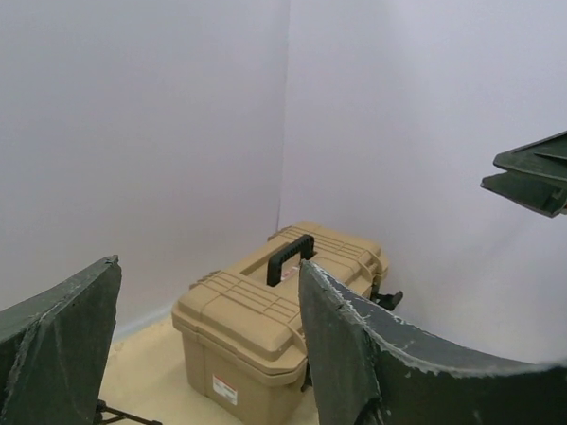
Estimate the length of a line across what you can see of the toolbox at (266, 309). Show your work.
Physical size ≈ 43.8 cm
Edge pixels: (207, 397), (322, 227)
Apparent size = √((322 - 207)² + (397 - 227)²) = 205 px
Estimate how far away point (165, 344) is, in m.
0.906
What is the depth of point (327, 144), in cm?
105.7
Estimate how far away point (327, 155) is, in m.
1.061
